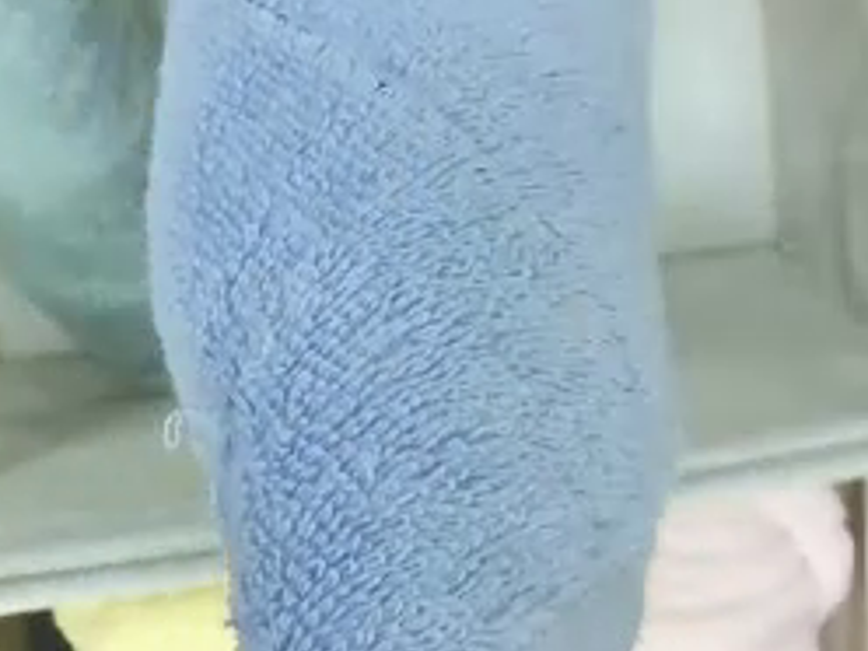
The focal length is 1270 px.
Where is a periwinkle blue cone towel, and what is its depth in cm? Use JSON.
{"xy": [400, 197], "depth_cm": 11.1}
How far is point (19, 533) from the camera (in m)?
0.268
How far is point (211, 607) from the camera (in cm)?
27.0
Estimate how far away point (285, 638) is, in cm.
9.8
